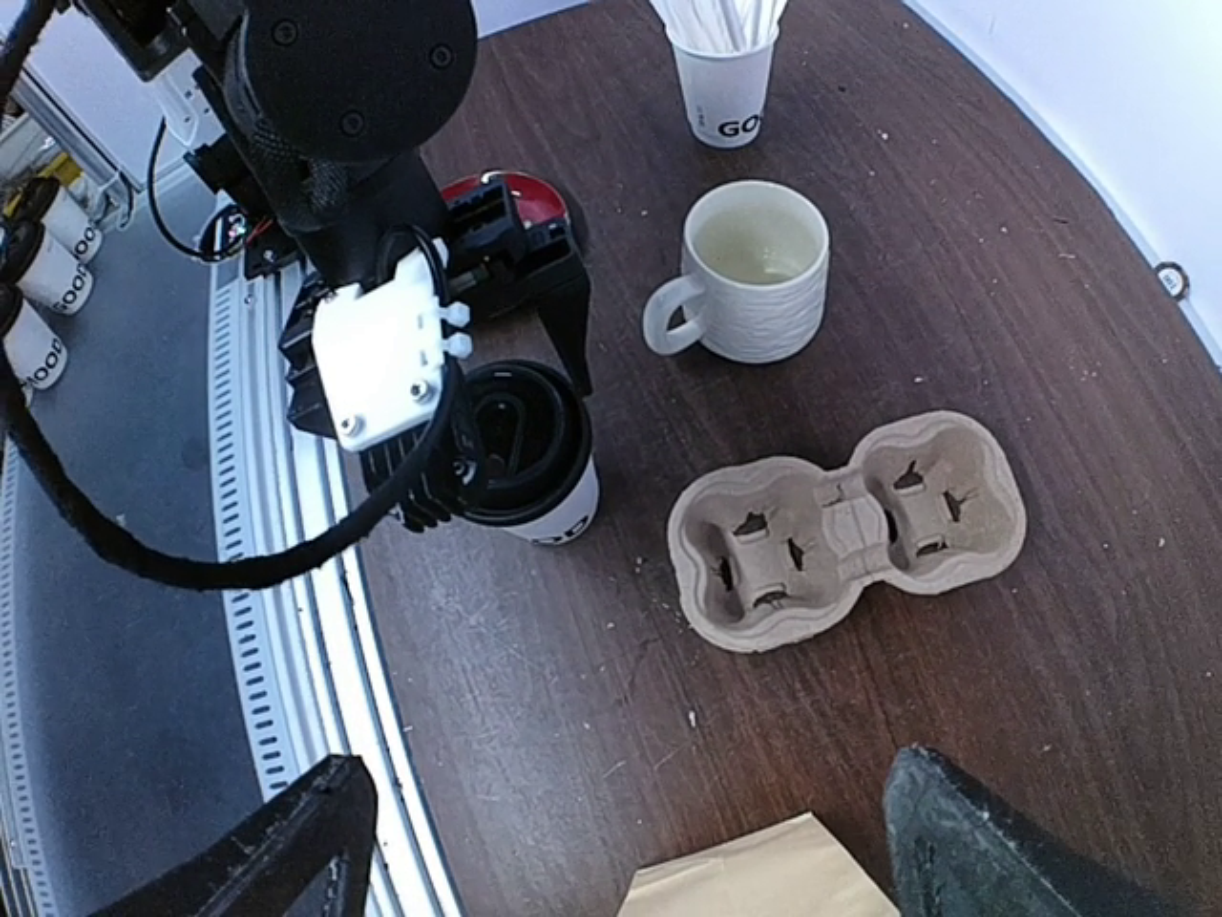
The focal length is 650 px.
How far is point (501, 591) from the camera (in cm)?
40.9
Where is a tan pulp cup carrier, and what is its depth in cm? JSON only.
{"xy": [778, 539], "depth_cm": 39.4}
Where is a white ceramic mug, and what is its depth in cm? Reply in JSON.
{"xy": [749, 295], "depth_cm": 37.0}
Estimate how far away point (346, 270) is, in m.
0.206
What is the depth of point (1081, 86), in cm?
44.4
